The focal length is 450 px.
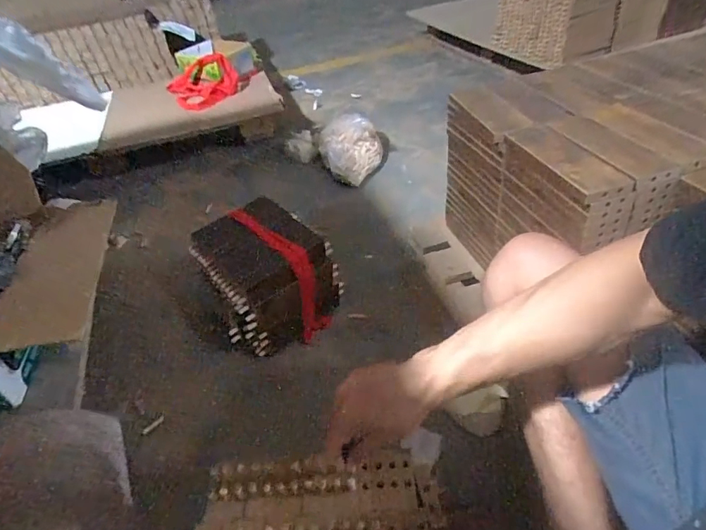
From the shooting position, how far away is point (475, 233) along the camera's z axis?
0.836 meters

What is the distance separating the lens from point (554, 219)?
614 millimetres

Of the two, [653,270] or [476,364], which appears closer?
[653,270]

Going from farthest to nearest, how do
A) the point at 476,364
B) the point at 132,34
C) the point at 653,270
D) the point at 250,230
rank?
the point at 132,34 > the point at 250,230 > the point at 476,364 > the point at 653,270

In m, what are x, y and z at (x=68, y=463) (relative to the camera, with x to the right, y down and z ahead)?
(-0.416, 0.290, 0.651)

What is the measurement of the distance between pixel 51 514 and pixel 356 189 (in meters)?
1.003

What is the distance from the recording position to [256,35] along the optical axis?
2.548 metres

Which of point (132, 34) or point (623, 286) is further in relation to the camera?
point (132, 34)

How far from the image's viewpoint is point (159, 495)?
0.676m

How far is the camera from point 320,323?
0.930m

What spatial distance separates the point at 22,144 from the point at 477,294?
3.072 feet

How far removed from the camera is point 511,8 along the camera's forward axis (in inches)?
59.80

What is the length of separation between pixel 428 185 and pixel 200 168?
2.353ft

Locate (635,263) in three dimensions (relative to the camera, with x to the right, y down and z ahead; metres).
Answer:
(0.228, -0.001, 0.360)

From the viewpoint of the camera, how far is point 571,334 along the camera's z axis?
38.7 centimetres

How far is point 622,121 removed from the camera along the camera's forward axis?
0.646 m

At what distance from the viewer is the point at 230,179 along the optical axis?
144.0cm

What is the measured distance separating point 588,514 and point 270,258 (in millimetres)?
625

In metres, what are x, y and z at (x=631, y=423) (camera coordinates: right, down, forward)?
(0.292, 0.166, 0.467)

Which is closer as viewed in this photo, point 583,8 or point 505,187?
point 505,187

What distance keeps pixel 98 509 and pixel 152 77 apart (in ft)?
5.334

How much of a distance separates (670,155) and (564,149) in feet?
0.407

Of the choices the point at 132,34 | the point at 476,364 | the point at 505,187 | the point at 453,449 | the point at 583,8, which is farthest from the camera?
the point at 132,34
